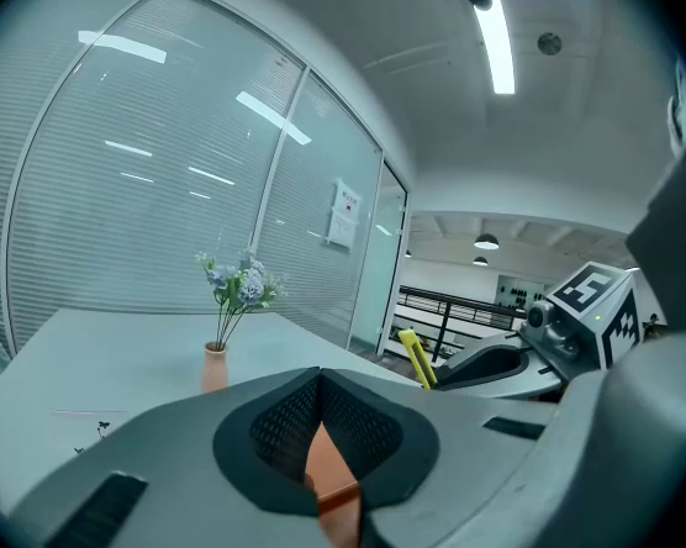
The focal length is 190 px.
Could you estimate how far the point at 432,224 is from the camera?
376.4 cm

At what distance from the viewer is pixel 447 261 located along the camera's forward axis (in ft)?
12.970

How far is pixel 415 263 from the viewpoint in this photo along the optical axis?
172.31 inches

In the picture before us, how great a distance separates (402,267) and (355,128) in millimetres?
1961

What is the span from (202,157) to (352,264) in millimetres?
1365

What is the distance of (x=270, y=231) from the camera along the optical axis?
962 millimetres

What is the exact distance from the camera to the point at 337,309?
5.293ft

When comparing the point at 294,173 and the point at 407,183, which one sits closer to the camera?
the point at 294,173

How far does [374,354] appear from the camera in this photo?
2598 millimetres

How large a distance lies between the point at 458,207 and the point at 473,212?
0.219m

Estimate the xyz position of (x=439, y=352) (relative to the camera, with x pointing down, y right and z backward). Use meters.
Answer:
(1.206, 1.512, -2.629)

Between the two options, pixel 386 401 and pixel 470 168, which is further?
pixel 470 168

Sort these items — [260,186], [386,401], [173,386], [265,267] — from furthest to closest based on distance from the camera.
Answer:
[265,267] > [260,186] > [173,386] > [386,401]

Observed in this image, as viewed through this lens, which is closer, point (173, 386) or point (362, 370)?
point (173, 386)

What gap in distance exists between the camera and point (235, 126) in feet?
2.206

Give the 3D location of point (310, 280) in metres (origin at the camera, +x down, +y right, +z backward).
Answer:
(0.048, -0.227, -1.281)

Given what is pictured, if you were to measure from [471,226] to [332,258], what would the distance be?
3.641 meters

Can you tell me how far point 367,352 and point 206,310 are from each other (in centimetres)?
218.0

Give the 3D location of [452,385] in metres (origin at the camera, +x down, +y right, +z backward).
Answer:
(0.089, 0.089, -0.127)

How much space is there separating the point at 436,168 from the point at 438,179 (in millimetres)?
218

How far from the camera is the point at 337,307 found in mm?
1610

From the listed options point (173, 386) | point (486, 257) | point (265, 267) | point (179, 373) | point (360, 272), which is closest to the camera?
point (173, 386)

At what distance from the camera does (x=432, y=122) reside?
2338mm
